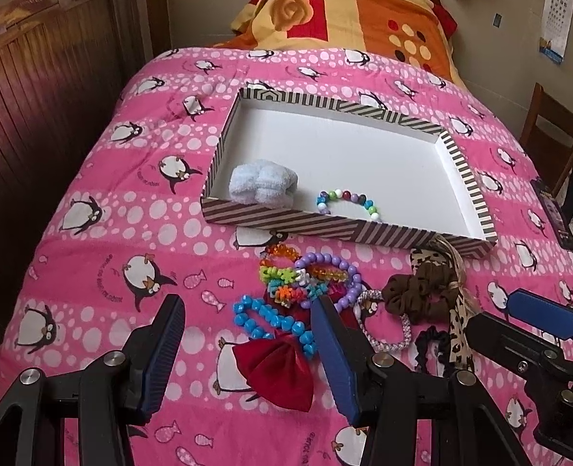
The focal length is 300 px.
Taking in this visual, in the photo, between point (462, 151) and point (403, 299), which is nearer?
point (403, 299)

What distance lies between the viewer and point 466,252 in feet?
0.968

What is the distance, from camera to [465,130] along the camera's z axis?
47.5 cm

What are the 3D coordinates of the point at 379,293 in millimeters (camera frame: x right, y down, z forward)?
(86, 54, 259)

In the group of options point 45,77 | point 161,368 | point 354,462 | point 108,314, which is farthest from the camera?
point 45,77

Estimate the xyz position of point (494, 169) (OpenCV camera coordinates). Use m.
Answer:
(0.384, -0.113, 0.436)

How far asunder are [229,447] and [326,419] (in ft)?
0.244

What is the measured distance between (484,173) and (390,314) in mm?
349

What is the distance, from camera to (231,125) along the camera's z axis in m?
0.361

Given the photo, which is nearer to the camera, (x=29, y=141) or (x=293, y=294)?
(x=293, y=294)

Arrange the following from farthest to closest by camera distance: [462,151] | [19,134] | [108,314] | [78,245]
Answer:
[462,151] > [19,134] > [78,245] > [108,314]

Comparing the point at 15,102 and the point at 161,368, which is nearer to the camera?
the point at 161,368

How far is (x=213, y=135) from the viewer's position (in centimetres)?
36.9

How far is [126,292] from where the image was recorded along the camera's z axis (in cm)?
22.7

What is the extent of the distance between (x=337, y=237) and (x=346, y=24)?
0.530m

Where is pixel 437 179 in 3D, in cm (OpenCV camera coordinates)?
(21.8, -7.4, 38.2)

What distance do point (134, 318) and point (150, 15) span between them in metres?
0.765

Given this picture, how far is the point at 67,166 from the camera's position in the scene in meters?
0.450

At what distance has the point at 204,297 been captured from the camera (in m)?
0.239

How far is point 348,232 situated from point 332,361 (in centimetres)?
20.0

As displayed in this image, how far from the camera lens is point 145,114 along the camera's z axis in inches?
14.54

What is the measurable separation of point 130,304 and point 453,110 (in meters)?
0.634

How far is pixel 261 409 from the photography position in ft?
0.628
